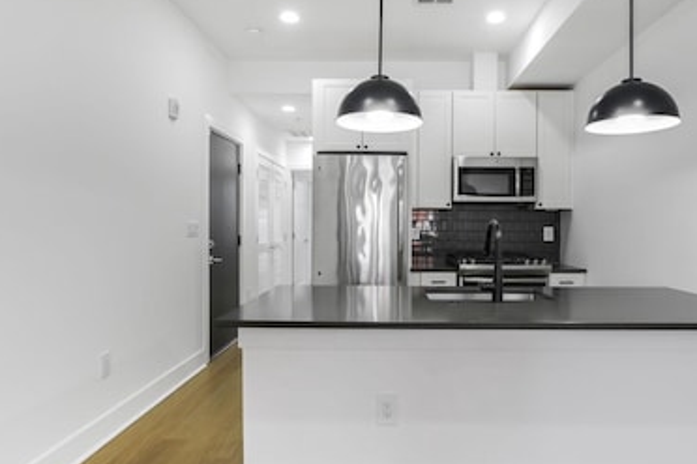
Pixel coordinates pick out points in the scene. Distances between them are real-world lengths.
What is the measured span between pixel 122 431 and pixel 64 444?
0.49 meters

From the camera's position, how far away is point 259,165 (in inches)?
219

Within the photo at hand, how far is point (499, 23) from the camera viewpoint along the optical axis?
336 cm

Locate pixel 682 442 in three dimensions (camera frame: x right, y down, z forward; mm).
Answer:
(1410, 882, 1902)

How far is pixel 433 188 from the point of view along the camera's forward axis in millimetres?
3962

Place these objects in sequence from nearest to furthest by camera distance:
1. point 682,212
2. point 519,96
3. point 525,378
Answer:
point 525,378 → point 682,212 → point 519,96

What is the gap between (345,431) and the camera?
2.00 meters

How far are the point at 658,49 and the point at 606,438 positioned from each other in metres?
2.17

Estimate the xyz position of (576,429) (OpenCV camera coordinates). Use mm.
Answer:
(965, 828, 1934)

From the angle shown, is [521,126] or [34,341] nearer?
[34,341]

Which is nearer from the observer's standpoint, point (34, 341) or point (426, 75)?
point (34, 341)

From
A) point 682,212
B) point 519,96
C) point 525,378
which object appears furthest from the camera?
point 519,96

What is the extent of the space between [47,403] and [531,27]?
3692 mm

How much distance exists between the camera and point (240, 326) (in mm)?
1759

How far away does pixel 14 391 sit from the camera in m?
2.01

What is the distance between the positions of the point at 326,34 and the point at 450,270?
83.8 inches

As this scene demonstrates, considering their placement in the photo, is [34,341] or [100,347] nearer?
[34,341]

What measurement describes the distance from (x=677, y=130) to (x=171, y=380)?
11.7 feet

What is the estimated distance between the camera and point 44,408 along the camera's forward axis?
7.16 ft

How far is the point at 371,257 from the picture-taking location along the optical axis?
12.8ft

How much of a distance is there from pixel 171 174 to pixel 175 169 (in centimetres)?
7

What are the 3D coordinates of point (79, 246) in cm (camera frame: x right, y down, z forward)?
(-130, 7, 241)

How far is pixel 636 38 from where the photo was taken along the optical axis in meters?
2.86
